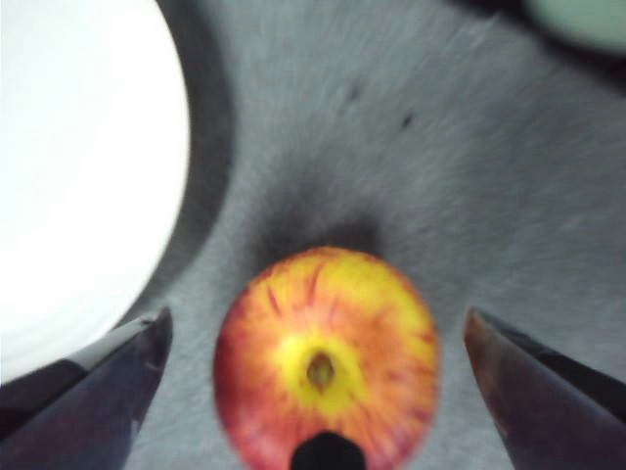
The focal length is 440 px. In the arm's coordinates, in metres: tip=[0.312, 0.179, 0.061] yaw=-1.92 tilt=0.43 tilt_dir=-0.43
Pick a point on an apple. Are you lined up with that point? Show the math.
Apple: pixel (328, 357)
Where the gripper would land: (320, 318)
Gap right in the image ≈ 0.002 m
Gap up in the image ≈ -0.008 m
Image right, in the arm's axes = (cos(yaw), sin(yaw)) = (cos(-1.92), sin(-1.92)) = (-0.342, -0.940)
Image up, in the arm's axes = (-sin(yaw), cos(yaw)) = (0.940, -0.342)
Move = gap right × image right + gap up × image up = 0.002 × (-0.342, -0.940) + (-0.008) × (0.940, -0.342) = (-0.008, 0.001) m
Goal = tip + move = (0.312, 0.179) + (-0.008, 0.001) = (0.304, 0.180) m
Distance to move = √((-0.008)² + 0.001²) = 0.008 m
Lined up (within 0.02 m)? 0.008 < 0.02, so yes
